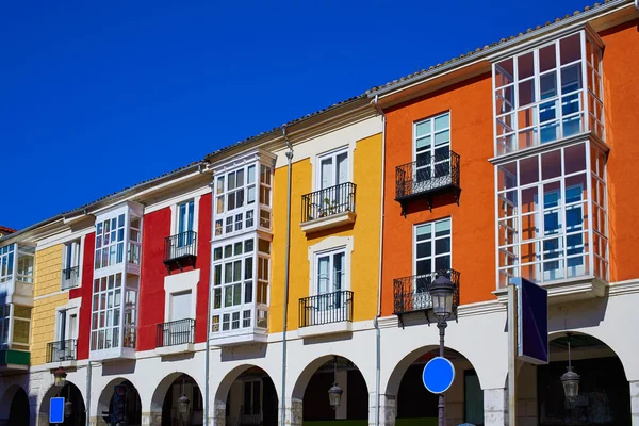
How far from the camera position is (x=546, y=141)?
19984 millimetres

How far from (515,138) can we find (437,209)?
278cm

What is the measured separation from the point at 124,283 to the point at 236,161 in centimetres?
623

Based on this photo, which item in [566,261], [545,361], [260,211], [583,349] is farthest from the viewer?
[260,211]

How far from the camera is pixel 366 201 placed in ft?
79.0

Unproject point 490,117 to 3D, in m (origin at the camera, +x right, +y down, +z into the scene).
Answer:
(3.92, -2.19, 21.78)

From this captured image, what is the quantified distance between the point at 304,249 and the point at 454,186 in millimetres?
5226

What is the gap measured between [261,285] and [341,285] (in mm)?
2811

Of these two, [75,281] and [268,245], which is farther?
[75,281]

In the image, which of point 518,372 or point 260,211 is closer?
point 518,372

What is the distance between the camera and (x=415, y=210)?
22.8 m

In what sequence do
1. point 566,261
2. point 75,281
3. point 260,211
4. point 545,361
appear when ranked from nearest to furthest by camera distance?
point 545,361, point 566,261, point 260,211, point 75,281

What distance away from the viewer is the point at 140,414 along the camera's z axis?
34.0 meters

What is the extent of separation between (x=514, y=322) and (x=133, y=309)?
2007 centimetres

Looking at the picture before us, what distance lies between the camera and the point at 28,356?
35.2 metres

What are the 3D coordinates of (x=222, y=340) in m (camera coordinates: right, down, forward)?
(-2.69, 3.51, 26.19)

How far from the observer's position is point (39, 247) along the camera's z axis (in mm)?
36562

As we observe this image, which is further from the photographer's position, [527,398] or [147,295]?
[147,295]

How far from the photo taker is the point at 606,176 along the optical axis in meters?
19.5

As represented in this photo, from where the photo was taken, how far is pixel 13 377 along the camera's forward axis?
3569 centimetres

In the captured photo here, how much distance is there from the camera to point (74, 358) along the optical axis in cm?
3278

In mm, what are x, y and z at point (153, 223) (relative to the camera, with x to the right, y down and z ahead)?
(-5446, 333, 31203)

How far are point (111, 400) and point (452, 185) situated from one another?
1631cm
